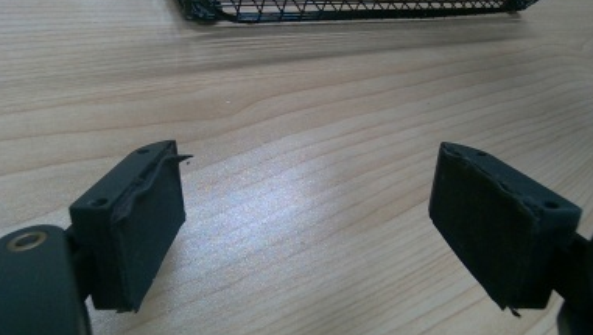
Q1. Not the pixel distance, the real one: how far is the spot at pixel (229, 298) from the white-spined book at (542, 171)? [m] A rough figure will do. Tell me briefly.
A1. I'd need a view that shows the white-spined book, and this one doesn't.

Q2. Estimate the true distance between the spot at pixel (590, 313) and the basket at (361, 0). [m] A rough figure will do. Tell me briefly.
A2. The distance from the spot at pixel (590, 313) to the basket at (361, 0) is 0.21 metres.

